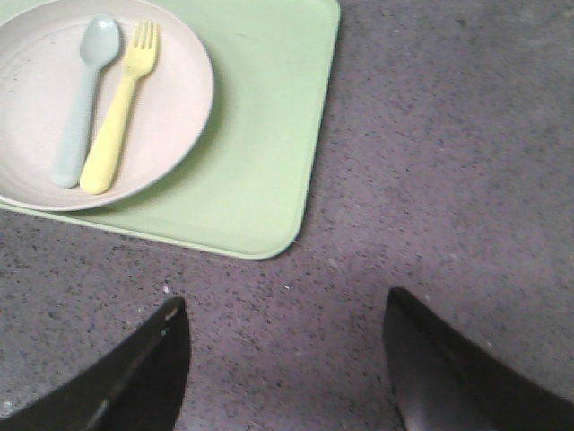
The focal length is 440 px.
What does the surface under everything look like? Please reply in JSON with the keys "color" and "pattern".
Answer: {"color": "dark purplish-grey", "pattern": "speckled"}
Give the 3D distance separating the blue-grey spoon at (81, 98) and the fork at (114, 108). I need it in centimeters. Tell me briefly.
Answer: They're about 2.8 cm apart.
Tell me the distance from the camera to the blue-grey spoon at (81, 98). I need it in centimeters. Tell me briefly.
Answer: That's 35.0 cm.
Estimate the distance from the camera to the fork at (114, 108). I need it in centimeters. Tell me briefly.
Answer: Estimated at 34.8 cm.
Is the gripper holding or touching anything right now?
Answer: No, the gripper isn't holding anything, and there is nothing between its fingers.
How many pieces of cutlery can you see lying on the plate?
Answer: There are two pieces of cutlery on the plate.
